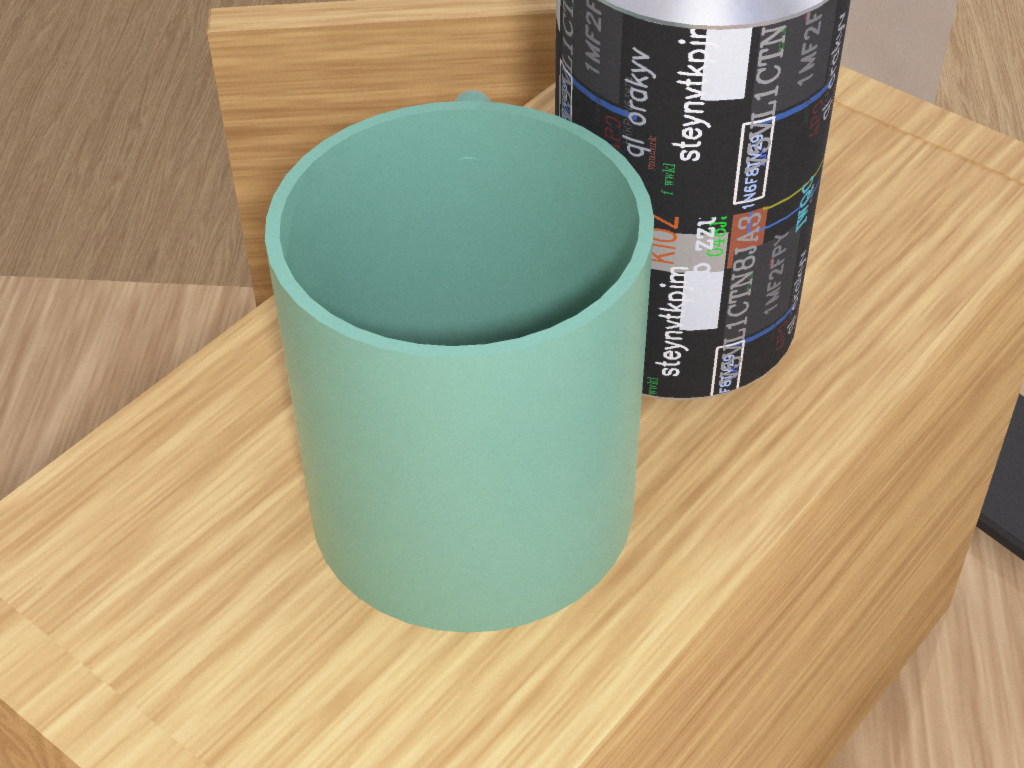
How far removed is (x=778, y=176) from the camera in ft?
1.183

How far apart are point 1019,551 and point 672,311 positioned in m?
0.313

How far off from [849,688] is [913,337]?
16.2 centimetres

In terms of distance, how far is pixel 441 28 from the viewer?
0.540m

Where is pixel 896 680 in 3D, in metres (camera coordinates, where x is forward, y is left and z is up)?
(0.602, -0.147, -0.113)

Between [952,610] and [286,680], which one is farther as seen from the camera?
[952,610]

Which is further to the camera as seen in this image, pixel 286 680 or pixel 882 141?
pixel 882 141

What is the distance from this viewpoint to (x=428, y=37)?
0.542m

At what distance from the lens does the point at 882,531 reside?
0.468 m

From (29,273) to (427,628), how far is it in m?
1.743

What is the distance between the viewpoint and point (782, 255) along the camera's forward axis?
0.382 metres

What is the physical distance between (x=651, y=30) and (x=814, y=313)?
131 millimetres

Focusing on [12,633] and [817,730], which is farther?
[817,730]

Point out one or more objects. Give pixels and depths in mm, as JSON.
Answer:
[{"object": "mug", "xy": [465, 432], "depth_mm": 314}]

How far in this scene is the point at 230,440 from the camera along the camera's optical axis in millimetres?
406

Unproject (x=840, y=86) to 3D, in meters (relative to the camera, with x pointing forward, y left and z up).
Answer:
(0.506, -0.105, 0.095)

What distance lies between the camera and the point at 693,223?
36.4 cm

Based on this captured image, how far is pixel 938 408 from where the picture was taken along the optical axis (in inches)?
17.76
